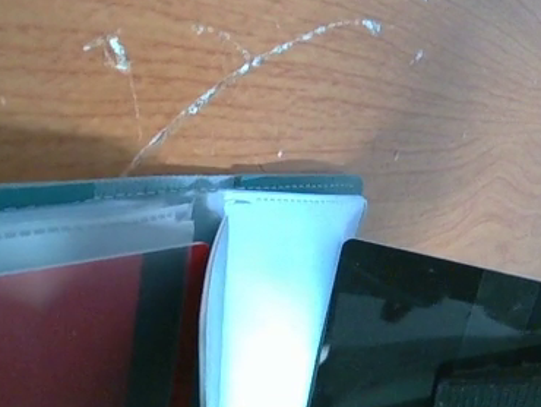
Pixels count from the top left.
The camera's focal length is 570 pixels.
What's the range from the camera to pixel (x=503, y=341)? 15 centimeters
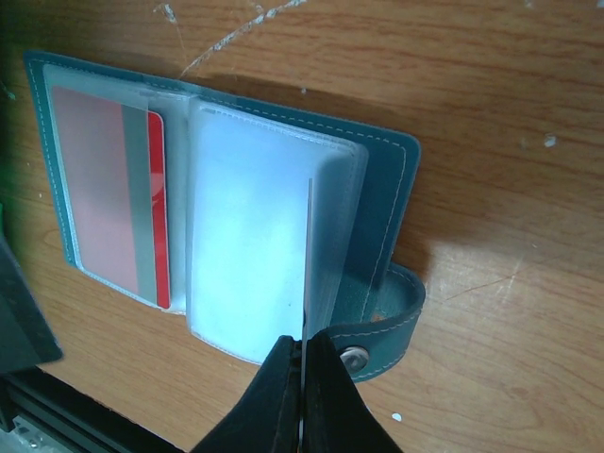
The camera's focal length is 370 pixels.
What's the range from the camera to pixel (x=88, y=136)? 14 centimeters
